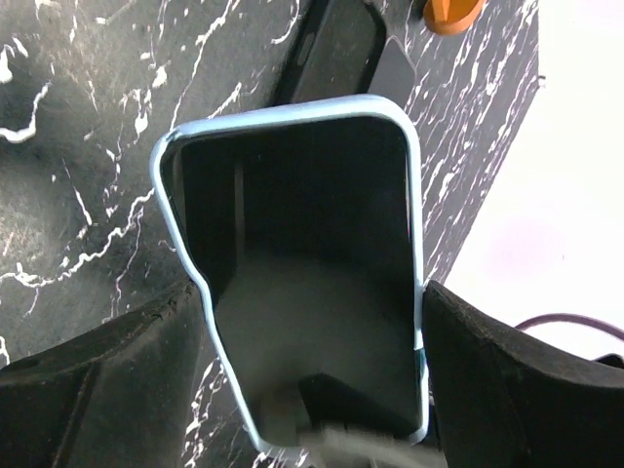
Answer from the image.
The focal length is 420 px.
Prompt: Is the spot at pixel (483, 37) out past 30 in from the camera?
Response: no

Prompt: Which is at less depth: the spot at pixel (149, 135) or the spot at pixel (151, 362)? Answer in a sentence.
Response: Depth-wise, of the spot at pixel (149, 135) and the spot at pixel (151, 362), the nearer is the spot at pixel (151, 362).

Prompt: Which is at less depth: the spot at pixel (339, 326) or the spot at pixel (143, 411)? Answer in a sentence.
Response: Looking at the spot at pixel (339, 326) and the spot at pixel (143, 411), the camera sits closer to the spot at pixel (143, 411).

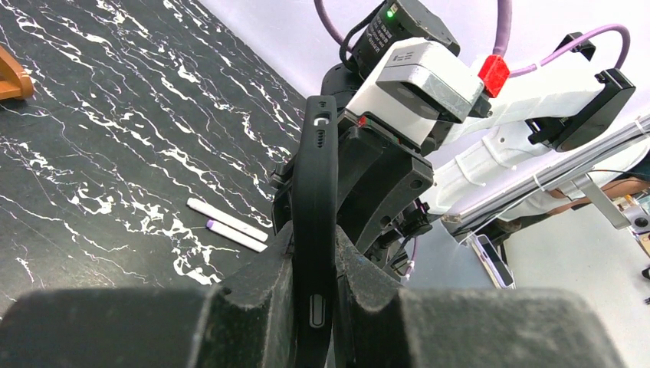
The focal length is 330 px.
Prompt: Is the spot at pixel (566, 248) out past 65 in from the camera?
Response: yes

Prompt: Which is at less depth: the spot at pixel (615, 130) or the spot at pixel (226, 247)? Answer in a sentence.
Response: Depth-wise, of the spot at pixel (615, 130) and the spot at pixel (226, 247), the nearer is the spot at pixel (226, 247).

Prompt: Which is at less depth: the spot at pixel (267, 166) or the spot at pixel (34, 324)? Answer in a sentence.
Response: Looking at the spot at pixel (267, 166) and the spot at pixel (34, 324), the camera sits closer to the spot at pixel (34, 324).

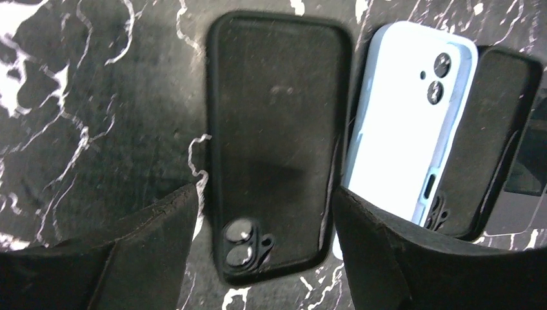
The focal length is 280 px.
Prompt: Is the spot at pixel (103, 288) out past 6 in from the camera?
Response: no

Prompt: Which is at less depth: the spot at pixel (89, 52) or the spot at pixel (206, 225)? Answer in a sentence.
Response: Depth-wise, of the spot at pixel (89, 52) and the spot at pixel (206, 225), the nearer is the spot at pixel (89, 52).

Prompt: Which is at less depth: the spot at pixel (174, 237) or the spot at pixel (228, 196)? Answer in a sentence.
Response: Looking at the spot at pixel (174, 237) and the spot at pixel (228, 196), the camera sits closer to the spot at pixel (174, 237).

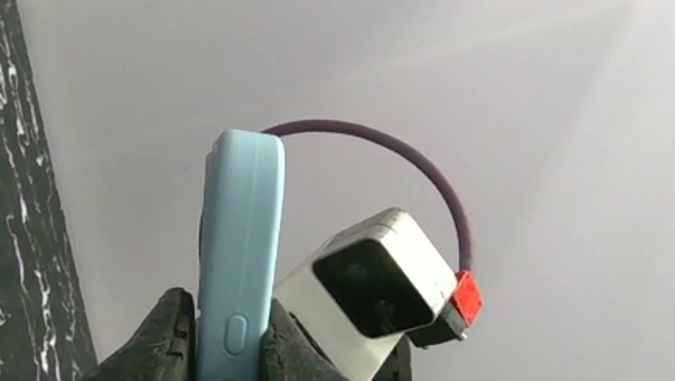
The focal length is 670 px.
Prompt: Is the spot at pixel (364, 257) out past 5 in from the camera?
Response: yes

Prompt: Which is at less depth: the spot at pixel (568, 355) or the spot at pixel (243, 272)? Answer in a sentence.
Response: Depth-wise, of the spot at pixel (568, 355) and the spot at pixel (243, 272), the nearer is the spot at pixel (243, 272).

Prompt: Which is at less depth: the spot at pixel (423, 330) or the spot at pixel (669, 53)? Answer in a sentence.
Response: Looking at the spot at pixel (423, 330) and the spot at pixel (669, 53), the camera sits closer to the spot at pixel (423, 330).

